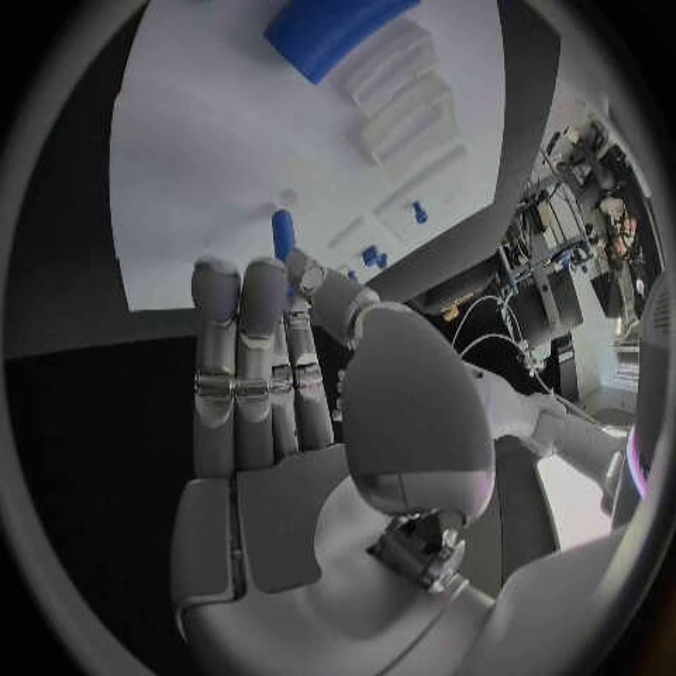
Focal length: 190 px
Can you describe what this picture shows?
A grey robotic hand reaches toward a white work surface holding blue parts and clear containers, with cables and equipment in the background.
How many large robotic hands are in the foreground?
There is one robotic hand in the foreground.
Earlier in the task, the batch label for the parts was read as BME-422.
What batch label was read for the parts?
The batch label was BME-422.
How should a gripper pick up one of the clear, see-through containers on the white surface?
Grip it gently by its sides, since thin clear plastic may flex or crack if squeezed hard.
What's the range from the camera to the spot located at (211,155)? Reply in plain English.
Depth: 8.2 centimetres.
